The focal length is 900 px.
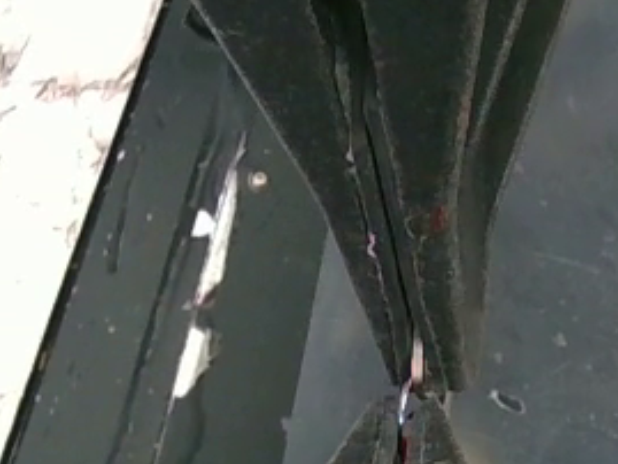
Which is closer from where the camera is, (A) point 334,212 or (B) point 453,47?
(B) point 453,47

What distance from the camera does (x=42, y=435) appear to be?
1.393 ft

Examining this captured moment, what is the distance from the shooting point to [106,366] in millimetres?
450

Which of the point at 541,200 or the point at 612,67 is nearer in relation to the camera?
the point at 541,200

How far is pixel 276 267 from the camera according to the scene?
1.670 feet

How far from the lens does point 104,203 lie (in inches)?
19.09

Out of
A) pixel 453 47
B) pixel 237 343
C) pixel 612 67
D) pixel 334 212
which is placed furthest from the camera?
pixel 612 67

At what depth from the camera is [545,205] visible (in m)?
0.615

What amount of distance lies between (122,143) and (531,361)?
27.6cm

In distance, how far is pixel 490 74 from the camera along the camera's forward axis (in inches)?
5.13

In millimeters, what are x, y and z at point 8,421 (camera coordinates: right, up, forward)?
(-134, -86, 421)

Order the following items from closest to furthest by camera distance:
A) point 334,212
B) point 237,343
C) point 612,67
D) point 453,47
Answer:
point 453,47, point 334,212, point 237,343, point 612,67

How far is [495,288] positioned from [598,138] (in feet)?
0.579

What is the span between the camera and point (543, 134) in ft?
2.105

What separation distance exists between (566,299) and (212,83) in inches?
10.45

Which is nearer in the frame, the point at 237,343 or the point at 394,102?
the point at 394,102

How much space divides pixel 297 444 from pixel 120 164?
17.4 centimetres

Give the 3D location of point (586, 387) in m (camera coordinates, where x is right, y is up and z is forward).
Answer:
(0.182, -0.101, 0.566)

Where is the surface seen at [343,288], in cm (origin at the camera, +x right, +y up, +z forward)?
(2.1, -3.3, 52.1)

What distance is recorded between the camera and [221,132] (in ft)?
1.742

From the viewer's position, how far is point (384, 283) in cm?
13.4

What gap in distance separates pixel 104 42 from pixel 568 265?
12.74 inches

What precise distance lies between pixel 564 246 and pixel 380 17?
1.742ft
